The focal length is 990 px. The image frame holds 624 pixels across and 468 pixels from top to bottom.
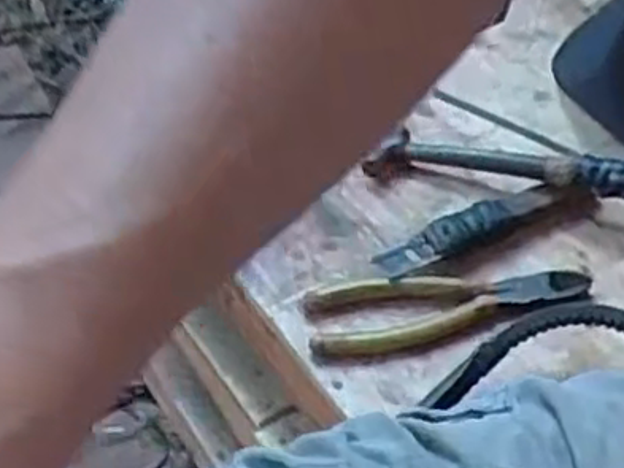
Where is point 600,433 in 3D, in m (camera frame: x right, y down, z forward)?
(0.111, 0.077, 0.379)

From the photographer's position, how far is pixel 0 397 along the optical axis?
0.505 feet

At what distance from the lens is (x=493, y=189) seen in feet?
2.20

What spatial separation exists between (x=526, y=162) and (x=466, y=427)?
11.38 inches

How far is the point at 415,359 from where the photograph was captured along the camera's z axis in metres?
0.57

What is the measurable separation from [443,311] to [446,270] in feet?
0.09

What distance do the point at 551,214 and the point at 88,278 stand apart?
508 mm

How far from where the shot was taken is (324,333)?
58.4 cm

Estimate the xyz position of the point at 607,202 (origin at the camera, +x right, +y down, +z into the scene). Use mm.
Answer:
(187, -20, 630)

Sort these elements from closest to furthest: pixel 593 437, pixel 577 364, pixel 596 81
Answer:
pixel 593 437 < pixel 577 364 < pixel 596 81

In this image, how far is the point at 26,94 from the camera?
1375 mm

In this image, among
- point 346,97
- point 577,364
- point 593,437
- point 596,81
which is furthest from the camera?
point 596,81

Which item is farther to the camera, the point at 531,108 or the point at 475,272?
the point at 531,108

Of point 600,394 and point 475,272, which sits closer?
point 600,394

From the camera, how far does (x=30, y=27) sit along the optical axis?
5.882 feet

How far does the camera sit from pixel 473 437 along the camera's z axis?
0.39 m

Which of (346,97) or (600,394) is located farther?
(600,394)

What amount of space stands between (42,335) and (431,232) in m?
0.48

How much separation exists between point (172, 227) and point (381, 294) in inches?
17.07

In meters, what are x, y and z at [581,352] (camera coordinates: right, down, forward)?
(0.156, 0.069, 0.573)

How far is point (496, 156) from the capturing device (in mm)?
663

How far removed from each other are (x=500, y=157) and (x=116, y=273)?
0.52 meters

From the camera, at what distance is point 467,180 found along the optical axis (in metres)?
0.67
